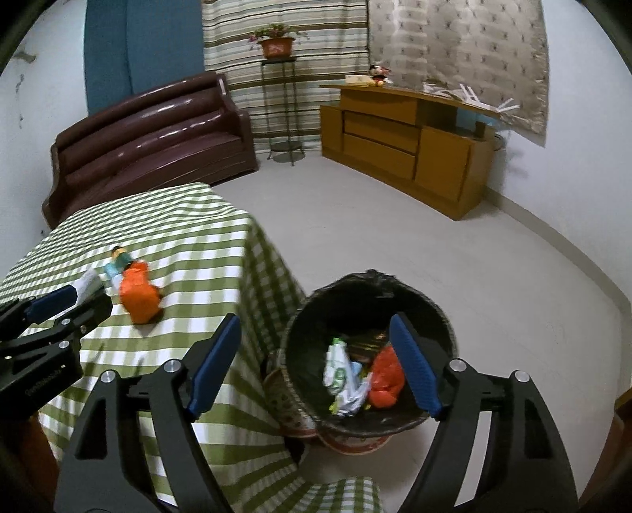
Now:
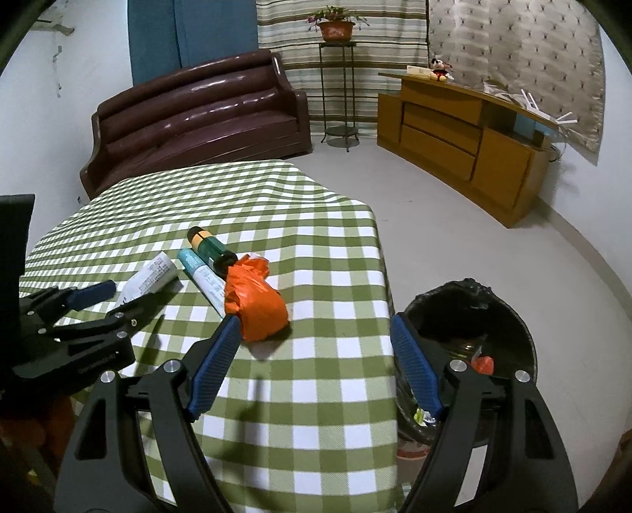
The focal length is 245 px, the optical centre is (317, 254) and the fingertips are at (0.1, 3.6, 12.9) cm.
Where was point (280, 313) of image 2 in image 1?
[150, 301]
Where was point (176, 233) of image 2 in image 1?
[107, 253]
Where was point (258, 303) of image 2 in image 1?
[134, 292]
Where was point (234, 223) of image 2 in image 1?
[145, 241]
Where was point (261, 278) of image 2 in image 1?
[142, 276]
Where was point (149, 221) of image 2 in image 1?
[90, 246]
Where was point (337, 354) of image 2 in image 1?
[187, 329]
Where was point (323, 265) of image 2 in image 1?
[194, 265]
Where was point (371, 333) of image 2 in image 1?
[216, 314]
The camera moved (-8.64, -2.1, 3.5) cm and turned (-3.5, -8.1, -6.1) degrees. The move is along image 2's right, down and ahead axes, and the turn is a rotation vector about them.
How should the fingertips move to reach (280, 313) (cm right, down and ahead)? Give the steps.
In image 1: (150, 301)
Lens distortion: too large to triangulate
Depth ≈ 13.5 cm
Right of the camera ≈ -2.1 cm
Down from the camera ≈ 3.4 cm
From the fingertips = (right, down, depth) − fingertips = (-2.1, 3.4, 13.5) − (0.1, 3.6, 12.9) = (-2.2, -0.2, 0.6) cm
Between the fingers? maybe
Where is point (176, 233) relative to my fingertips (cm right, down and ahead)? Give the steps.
In image 1: (107, 253)
Lens distortion: too large to triangulate
Depth ≈ 23.0 cm
Right of the camera ≈ -15.1 cm
Down from the camera ≈ -2.2 cm
From the fingertips = (right, down, depth) − fingertips = (-15.1, -2.2, 23.0) − (0.1, 3.6, 12.9) = (-15.2, -5.8, 10.1) cm
Between the fingers? no
